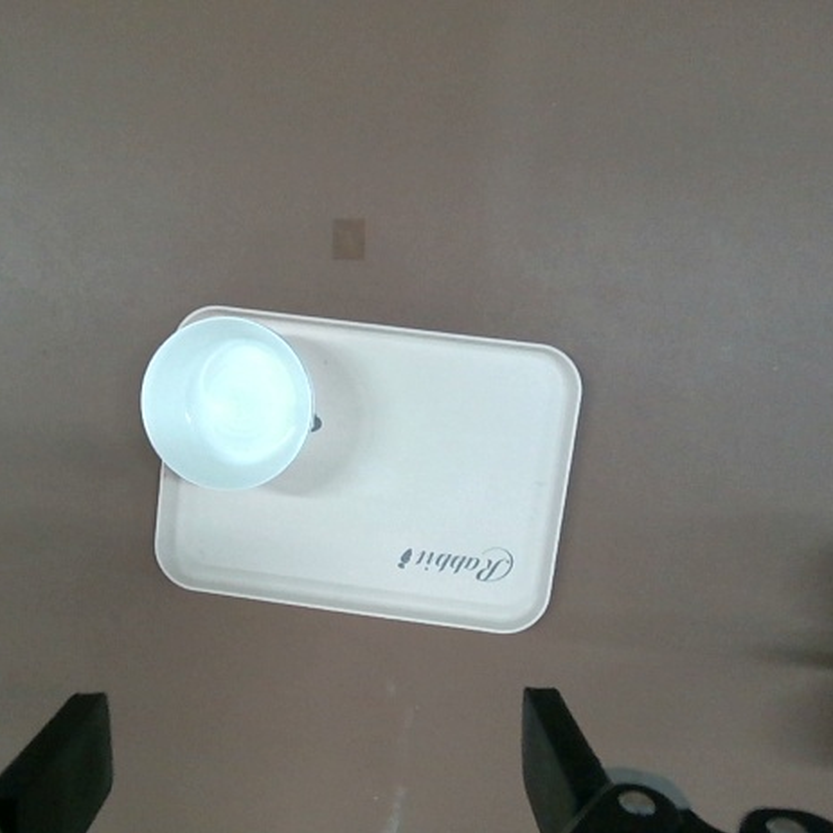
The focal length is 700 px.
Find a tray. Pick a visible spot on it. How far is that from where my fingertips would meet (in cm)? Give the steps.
Where the fingertips would meet: pixel (319, 703), depth ≈ 16.4 cm
Tray: pixel (416, 511), depth ≈ 53.1 cm
Forward = object depth - fingertip depth = 53.1 - 16.4 = 36.7 cm
Right of the fingertips ≈ 5.0 cm
Down from the fingertips ≈ -0.7 cm
Total distance = √(forward² + right² + down²) = √(36.7² + 5.0² + (-0.7)²) = 37.0 cm
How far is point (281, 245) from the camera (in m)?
0.519
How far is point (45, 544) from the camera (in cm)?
55.3
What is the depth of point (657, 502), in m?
0.521
